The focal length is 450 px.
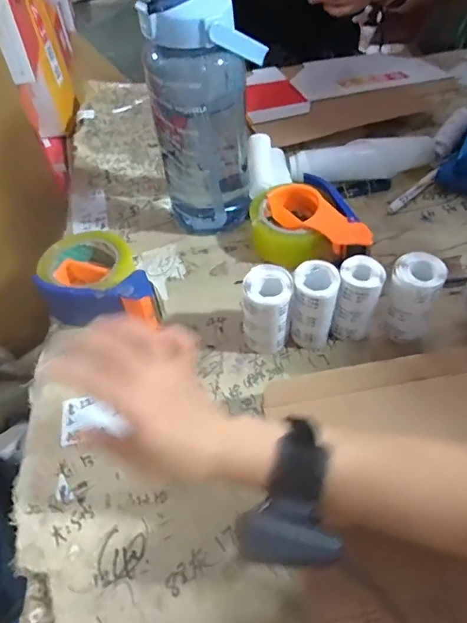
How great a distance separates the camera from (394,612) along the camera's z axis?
0.33 metres

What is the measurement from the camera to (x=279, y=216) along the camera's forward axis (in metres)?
0.60

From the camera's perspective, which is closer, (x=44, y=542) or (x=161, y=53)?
(x=44, y=542)

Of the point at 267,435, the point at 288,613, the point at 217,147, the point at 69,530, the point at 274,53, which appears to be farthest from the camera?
the point at 274,53

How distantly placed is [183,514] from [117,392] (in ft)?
0.55

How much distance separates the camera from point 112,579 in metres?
0.38

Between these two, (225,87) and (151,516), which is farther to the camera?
(225,87)

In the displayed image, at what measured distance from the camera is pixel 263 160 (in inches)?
25.63

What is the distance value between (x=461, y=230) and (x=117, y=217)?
0.48m

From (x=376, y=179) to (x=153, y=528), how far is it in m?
0.54

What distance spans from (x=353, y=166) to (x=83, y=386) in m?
0.51

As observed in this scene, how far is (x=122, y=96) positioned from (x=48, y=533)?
833 millimetres

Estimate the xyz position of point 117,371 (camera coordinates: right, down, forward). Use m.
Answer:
(-0.081, 0.042, 0.316)

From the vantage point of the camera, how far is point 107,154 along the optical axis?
77.9 cm

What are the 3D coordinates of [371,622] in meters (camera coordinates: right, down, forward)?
(0.107, 0.241, 0.352)

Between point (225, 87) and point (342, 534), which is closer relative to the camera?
point (342, 534)

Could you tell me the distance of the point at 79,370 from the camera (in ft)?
1.01

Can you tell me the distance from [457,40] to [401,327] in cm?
133.1

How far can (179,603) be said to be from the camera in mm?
369

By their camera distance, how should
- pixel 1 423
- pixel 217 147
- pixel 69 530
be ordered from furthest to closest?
pixel 1 423 > pixel 217 147 > pixel 69 530

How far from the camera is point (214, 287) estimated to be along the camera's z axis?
1.862 ft

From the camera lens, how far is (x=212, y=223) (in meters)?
0.62

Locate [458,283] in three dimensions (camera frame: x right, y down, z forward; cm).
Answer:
(27.3, -3.4, 55.1)
